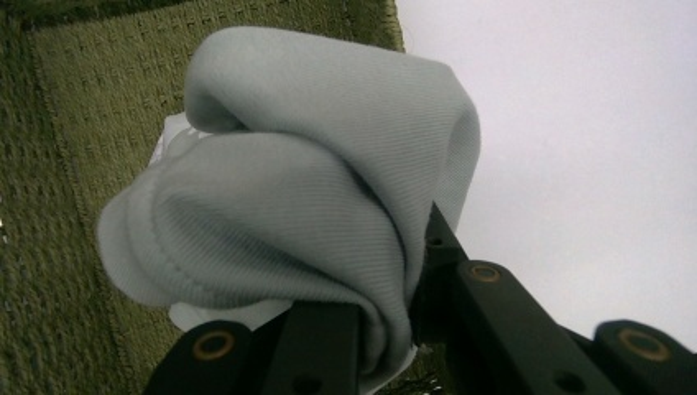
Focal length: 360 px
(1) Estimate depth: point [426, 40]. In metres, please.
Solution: 0.307 m.
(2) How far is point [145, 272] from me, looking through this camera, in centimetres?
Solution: 7.6 cm.
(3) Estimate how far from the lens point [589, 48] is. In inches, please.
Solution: 12.5 in.
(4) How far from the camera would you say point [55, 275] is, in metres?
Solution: 0.240 m.
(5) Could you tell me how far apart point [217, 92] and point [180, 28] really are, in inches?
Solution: 10.2 in.
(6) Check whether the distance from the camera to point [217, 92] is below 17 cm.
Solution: Yes.
